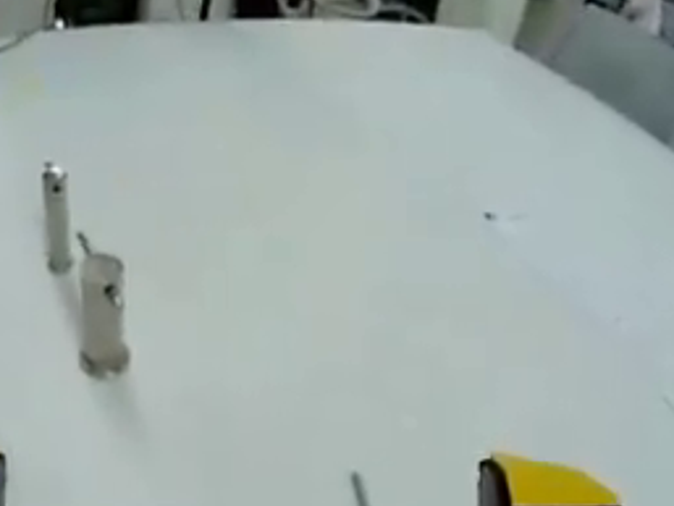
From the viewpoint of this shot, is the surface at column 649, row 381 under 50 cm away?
yes
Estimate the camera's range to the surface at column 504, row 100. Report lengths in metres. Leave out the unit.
0.732
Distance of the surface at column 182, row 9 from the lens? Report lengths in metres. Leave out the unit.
1.949
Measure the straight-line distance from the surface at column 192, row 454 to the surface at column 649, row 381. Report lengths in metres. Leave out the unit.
0.316
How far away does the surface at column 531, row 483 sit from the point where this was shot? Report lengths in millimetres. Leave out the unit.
98
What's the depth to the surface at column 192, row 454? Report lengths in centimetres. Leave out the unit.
23.2
